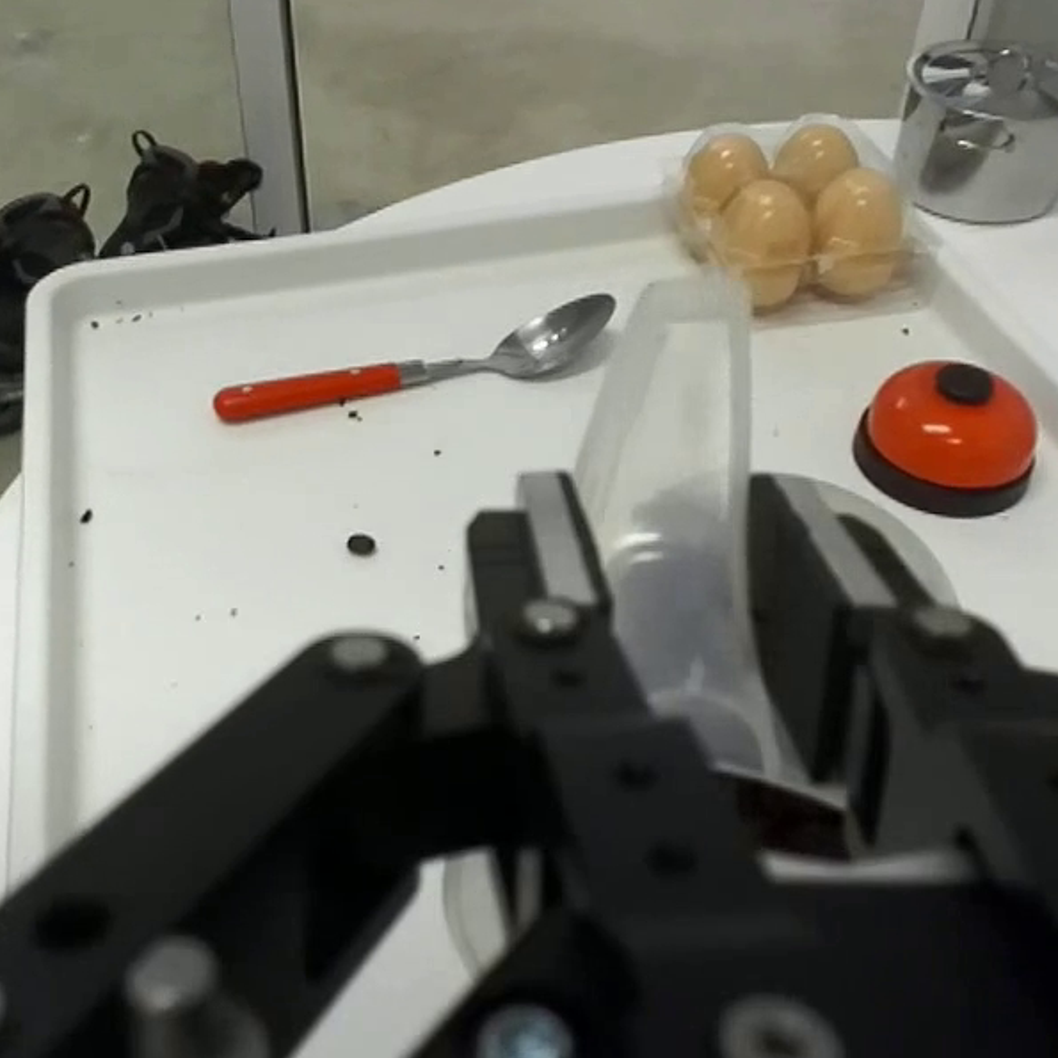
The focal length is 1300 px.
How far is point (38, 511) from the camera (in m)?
0.526
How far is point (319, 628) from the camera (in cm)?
50.5
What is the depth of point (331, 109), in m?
2.342
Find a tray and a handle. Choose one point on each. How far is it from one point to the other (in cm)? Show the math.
Tray: at (185, 577), depth ≈ 52.8 cm
Handle: at (265, 399), depth ≈ 59.6 cm
Difference in the image plane ≈ 7.7 cm
Depth difference = 59.6 − 52.8 = 6.8 cm
Straight-line distance = √(difference in the image plane² + depth difference²) = √(7.7² + 6.8²) = 10.3 cm
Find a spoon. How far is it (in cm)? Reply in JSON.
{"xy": [541, 345], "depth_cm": 60.5}
